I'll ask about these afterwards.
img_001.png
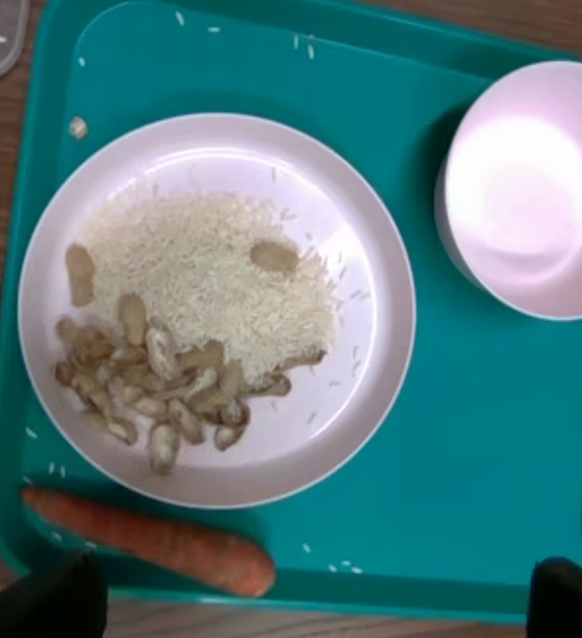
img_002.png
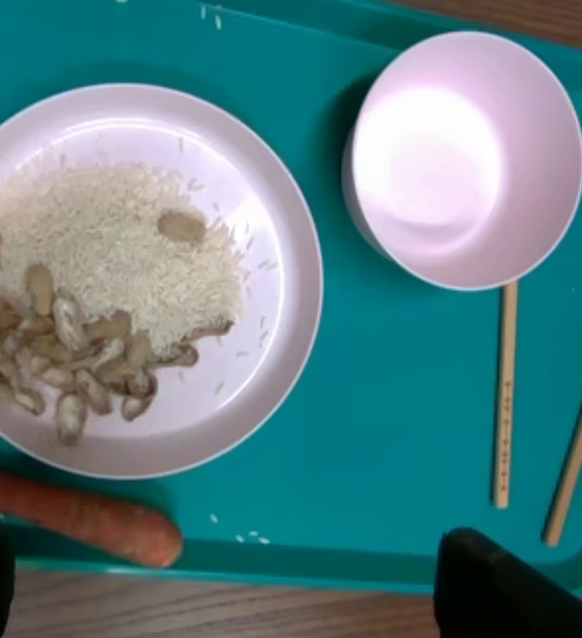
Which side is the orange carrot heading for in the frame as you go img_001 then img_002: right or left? Left
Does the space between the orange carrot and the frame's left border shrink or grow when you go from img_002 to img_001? Grow
